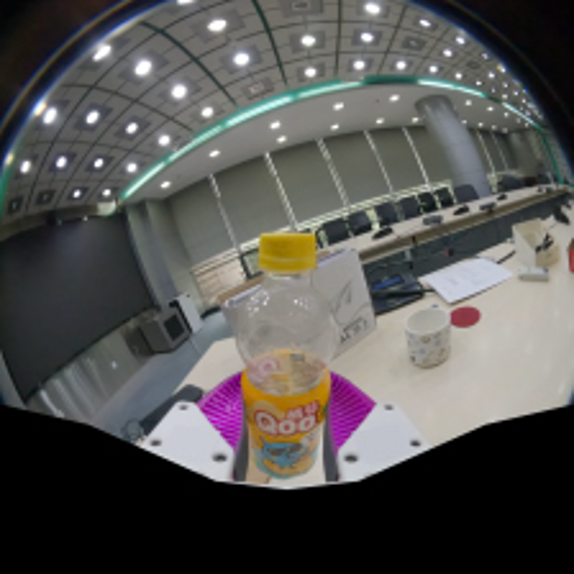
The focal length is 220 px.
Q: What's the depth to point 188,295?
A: ~4.00 meters
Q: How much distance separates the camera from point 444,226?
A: ~1.50 meters
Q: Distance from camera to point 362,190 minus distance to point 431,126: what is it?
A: ~2.06 meters
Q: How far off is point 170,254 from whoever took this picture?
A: ~4.31 meters
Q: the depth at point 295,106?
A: ~2.73 meters
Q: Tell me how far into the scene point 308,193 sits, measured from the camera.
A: ~4.94 meters
